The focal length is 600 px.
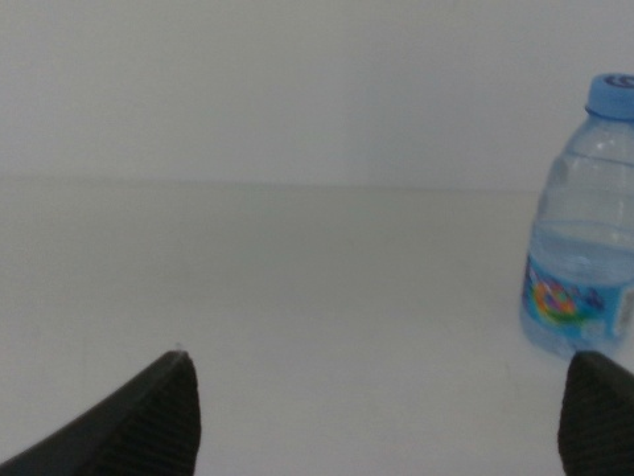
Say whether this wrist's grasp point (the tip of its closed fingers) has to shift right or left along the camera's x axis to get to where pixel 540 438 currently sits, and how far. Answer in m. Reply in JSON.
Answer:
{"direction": "right", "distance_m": 0.109}

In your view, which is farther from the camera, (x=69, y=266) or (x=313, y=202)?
(x=313, y=202)

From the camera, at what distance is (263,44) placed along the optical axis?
0.507 metres

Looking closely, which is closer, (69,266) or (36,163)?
(69,266)

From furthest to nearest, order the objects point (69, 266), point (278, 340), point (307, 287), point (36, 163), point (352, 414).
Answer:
point (36, 163), point (69, 266), point (307, 287), point (278, 340), point (352, 414)

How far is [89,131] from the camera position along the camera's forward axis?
0.579 meters

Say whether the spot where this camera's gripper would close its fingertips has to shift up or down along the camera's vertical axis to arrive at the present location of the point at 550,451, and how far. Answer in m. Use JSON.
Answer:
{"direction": "down", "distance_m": 0.082}

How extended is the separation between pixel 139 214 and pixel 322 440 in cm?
30.0

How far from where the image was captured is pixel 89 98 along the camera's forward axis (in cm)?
55.9

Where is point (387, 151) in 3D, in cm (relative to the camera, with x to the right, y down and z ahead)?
(6.5, -8.0, 54.6)

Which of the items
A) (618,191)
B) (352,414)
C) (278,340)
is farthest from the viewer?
(278,340)

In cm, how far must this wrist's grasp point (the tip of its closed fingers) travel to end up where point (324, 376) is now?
25.5

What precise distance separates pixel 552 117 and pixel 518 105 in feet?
0.105

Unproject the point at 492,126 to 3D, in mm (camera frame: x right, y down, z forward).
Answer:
(154, -98, 520)

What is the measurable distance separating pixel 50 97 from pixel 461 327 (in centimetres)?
42.2

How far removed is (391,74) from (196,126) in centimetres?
18.6

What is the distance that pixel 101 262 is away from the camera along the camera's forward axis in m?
0.482

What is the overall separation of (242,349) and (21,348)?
14.2 centimetres

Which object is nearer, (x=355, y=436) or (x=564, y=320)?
(x=355, y=436)

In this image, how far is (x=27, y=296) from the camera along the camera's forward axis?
0.445 m

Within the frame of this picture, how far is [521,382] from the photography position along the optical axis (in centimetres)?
35.6

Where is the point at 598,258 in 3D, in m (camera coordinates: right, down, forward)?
(0.157, 0.011, 0.327)

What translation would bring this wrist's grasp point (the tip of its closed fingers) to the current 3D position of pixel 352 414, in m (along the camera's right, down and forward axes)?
(0.007, 0.069, 0.223)

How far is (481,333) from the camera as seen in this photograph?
1.295ft

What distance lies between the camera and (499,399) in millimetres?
346

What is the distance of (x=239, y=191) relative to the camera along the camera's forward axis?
1.892 feet

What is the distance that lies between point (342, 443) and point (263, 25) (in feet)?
1.116
